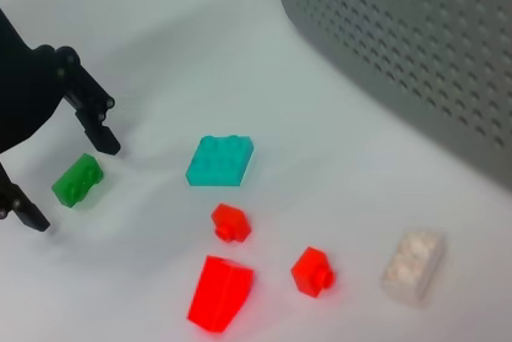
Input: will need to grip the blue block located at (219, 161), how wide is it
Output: 0.034 m.
